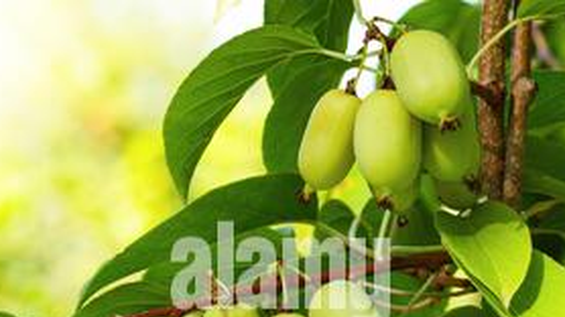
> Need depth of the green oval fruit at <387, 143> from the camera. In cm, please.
55
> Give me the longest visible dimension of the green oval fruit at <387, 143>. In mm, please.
26
